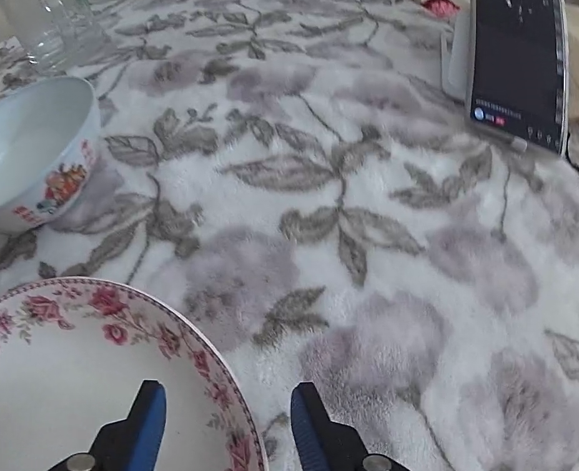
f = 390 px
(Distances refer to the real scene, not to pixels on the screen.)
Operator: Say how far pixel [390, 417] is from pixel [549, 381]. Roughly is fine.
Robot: 9 centimeters
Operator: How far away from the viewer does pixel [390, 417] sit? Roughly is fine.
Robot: 14 centimeters
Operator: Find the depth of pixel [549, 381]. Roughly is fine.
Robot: 14 centimeters
